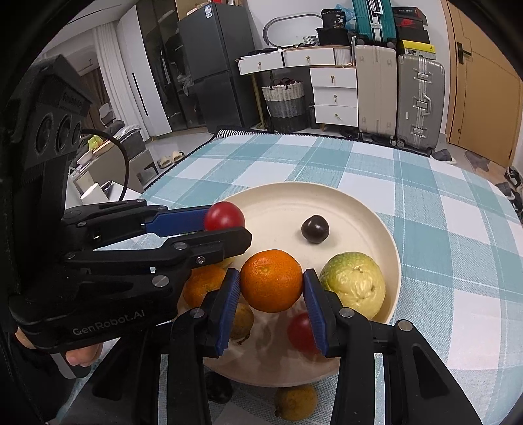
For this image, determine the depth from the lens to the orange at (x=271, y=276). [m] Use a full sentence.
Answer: The z-distance from the camera to the orange at (x=271, y=276) is 0.114 meters.
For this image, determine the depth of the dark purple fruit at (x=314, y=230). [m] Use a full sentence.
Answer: The z-distance from the camera to the dark purple fruit at (x=314, y=230) is 0.181 meters.
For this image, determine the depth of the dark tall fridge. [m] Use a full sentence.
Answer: The z-distance from the camera to the dark tall fridge is 1.441 meters.
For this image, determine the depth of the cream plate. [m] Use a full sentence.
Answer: The z-distance from the camera to the cream plate is 0.232 meters.
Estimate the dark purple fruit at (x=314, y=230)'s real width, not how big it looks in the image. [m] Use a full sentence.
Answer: The width of the dark purple fruit at (x=314, y=230) is 0.025 meters.
